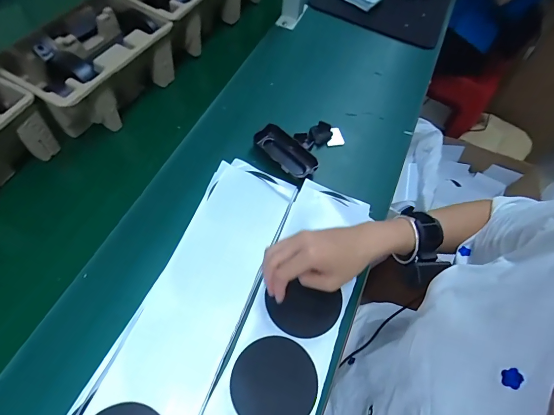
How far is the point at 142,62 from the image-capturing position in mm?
545

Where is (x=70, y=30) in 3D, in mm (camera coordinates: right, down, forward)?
(-319, -273, 518)

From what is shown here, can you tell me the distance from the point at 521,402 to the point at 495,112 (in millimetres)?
1506

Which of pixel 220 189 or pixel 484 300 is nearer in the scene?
pixel 484 300

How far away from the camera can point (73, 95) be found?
0.44m

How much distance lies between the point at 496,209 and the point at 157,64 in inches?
21.83

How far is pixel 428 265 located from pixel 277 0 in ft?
2.42

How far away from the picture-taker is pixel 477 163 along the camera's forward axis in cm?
110.6

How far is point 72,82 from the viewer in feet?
1.46

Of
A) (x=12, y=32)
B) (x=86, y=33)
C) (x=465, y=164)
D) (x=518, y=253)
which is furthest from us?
(x=465, y=164)

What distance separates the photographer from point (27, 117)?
446 millimetres

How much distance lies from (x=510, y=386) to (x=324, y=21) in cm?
77.6

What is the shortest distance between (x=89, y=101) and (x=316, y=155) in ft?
1.15

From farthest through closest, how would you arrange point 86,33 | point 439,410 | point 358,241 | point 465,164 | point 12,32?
point 465,164
point 12,32
point 86,33
point 358,241
point 439,410

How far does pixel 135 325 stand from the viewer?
374 millimetres

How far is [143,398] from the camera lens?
1.108 feet

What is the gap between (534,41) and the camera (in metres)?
1.03

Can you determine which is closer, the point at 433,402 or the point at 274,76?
the point at 433,402

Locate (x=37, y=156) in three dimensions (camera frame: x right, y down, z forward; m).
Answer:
(-0.358, -0.077, 0.501)

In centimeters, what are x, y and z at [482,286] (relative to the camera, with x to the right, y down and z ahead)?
(17.0, 6.6, 26.7)

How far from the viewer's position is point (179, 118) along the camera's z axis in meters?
0.65

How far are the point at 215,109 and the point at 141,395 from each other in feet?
1.59

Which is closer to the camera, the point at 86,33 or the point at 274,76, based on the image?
the point at 86,33
